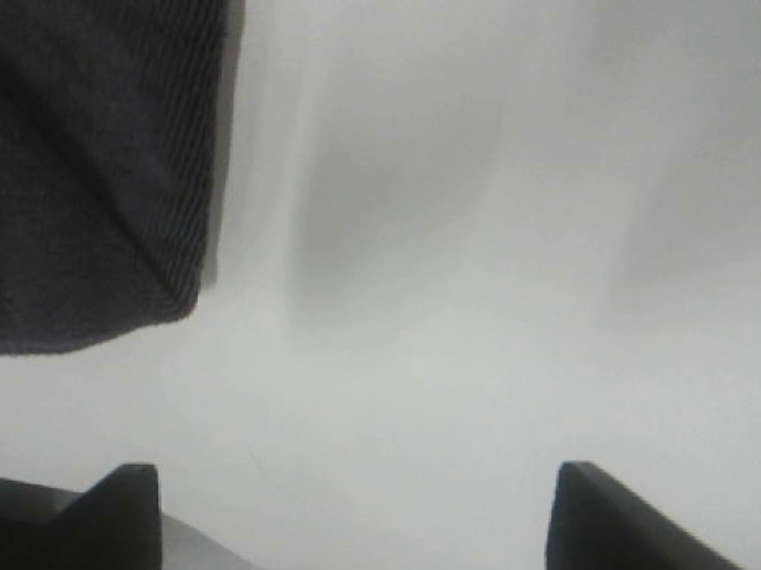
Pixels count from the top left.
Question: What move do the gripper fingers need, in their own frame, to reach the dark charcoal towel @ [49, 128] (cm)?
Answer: 6.2 cm to the left, 5.6 cm up and 5.8 cm forward

